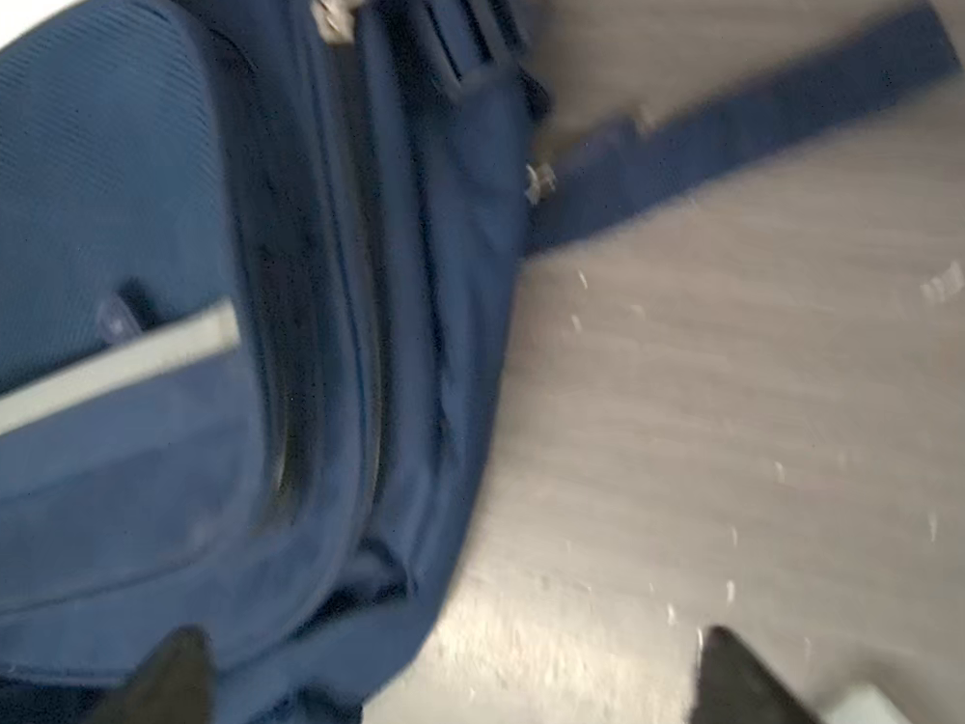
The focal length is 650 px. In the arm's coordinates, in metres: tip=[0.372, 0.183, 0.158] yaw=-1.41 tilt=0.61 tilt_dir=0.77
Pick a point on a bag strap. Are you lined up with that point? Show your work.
Bag strap: pixel (633, 167)
Spot straight below the gripper: (610, 443)
Gap right in the image ≈ 0.010 m
Gap up in the image ≈ 0.091 m
Image right, in the arm's axes = (cos(yaw), sin(yaw)) = (cos(-1.41), sin(-1.41)) = (0.160, -0.987)
Image up, in the arm's axes = (-sin(yaw), cos(yaw)) = (0.987, 0.160)
Move = gap right * image right + gap up * image up = 0.010 * (0.160, -0.987) + 0.091 * (0.987, 0.160) = (0.091, 0.005) m
Goal = tip + move = (0.372, 0.183) + (0.091, 0.005) = (0.463, 0.188) m
Length of the move = sqrt(0.091^2 + 0.005^2) = 0.091 m
Lined up (within 0.02 m)? 0.091 >= 0.02, so no
